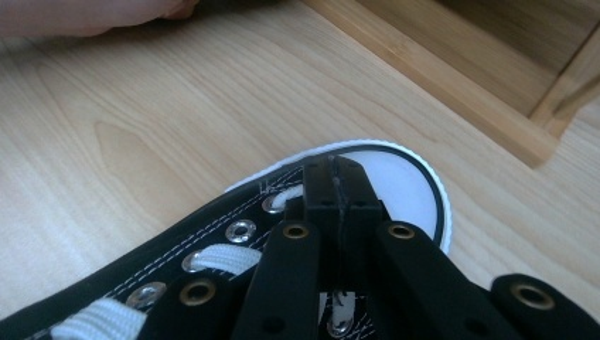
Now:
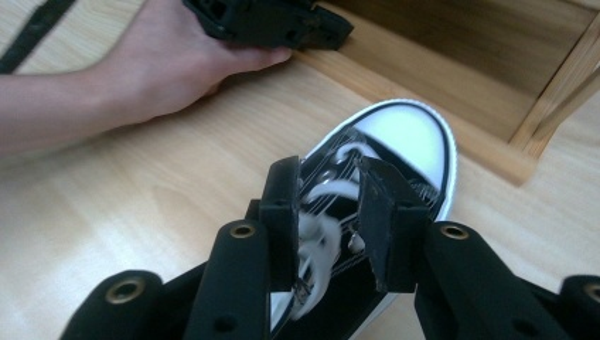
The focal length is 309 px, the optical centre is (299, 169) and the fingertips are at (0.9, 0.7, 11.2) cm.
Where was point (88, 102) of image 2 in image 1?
out of view
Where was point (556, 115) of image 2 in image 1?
[580, 96]
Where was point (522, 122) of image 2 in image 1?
[543, 98]
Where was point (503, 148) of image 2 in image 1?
[522, 122]
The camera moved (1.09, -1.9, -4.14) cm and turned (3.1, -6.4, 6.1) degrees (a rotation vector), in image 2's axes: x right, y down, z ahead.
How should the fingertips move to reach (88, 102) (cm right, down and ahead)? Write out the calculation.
In image 1: out of view, so can't triangulate
Depth: about 19.6 cm
Right of the camera = (x - centre x) * depth / focal length = (88 - 299) * 19.6 / 309 = -13.4 cm
Down from the camera = (y - centre y) * depth / focal length = (102 - 169) * 19.6 / 309 = -4.2 cm
Offset = (right, down, depth) - fingertips = (-13.4, -4.2, 19.6) - (0.9, 0.7, 11.2) = (-14.3, -4.9, 8.4) cm
Would closing now pinch that exact spot? no
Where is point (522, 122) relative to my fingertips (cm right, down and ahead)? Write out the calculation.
In image 1: (543, 98)
Lens distortion: small
Corrected for the turn = (543, 98) rotated by (-3.1, 6.4, -6.1) degrees = (591, 80)
Disparity in x = 591 - 522 = 69 px
Pixels from centre = 591 - 299 = 292 px
Depth = (focal length * move right - pixels from centre * move ahead) / disparity = (309 * 1.09 - 292 * (-4.14)) / 69 = (336.81 - (-1208.88)) / 69 = 1545.69 / 69 = 22.4 cm
Right of the camera: about 16.4 cm
Down from the camera: about -3.5 cm
Offset = (right, down, depth) - fingertips = (16.4, -3.5, 22.4) - (0.9, 0.7, 11.2) = (15.5, -4.2, 11.2) cm
Would closing now pinch that exact spot? no
